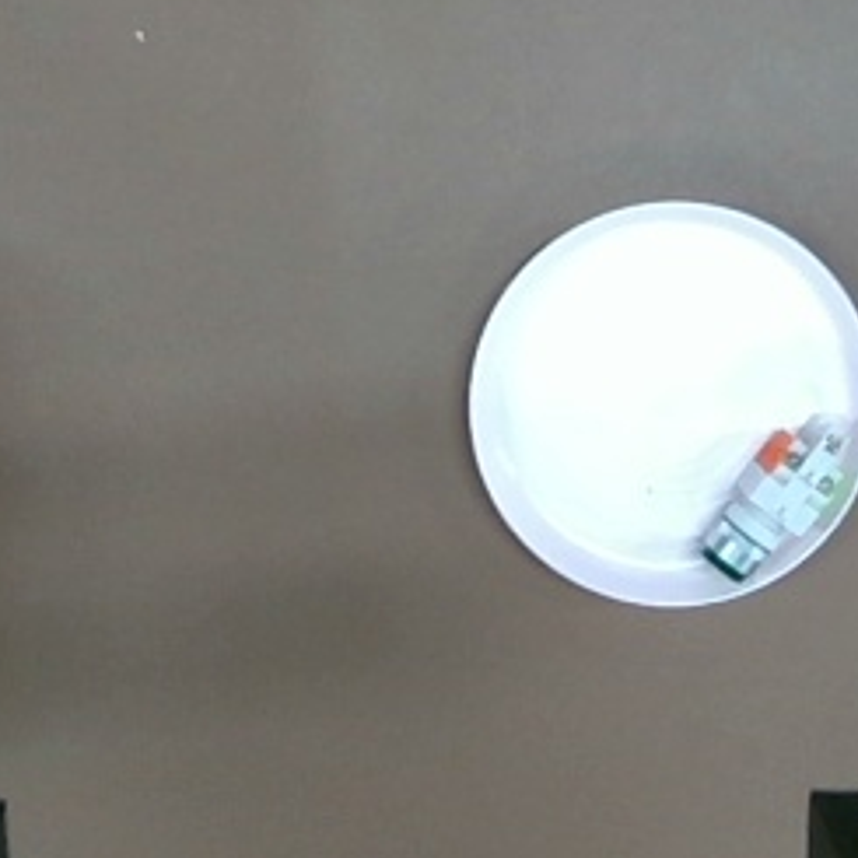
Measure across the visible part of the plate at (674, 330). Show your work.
True size ≈ 18.4 cm
Edge pixels: (674, 204), (674, 607)
Size in pixels = 607 − 204 = 403 px
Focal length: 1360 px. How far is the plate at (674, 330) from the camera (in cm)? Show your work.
Distance = focal length × true size ÷ size in pixels = 1360 × 18.4 ÷ 403 = 62.1 cm
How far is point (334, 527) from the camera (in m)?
0.64
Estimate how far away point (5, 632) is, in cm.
64.7
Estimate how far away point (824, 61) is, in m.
0.62
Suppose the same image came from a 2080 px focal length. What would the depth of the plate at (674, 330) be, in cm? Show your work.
Distance = focal length × true size ÷ size in pixels = 2080 × 18.4 ÷ 403 = 95.0 cm
